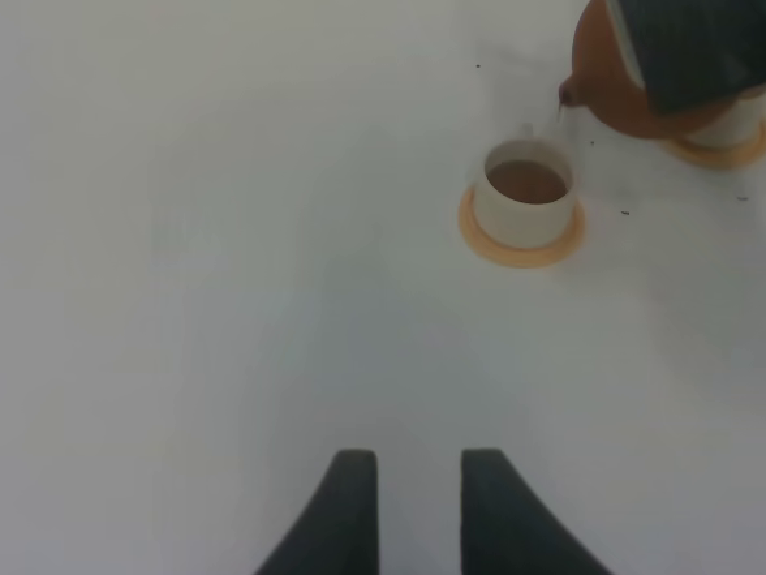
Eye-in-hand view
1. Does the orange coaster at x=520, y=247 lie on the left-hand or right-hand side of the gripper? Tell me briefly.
From what I can see, right.
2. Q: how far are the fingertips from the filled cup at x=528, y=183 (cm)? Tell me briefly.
Estimated at 28.4 centimetres.
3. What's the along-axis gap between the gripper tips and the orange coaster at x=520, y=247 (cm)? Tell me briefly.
26.3 centimetres in the pointing direction.
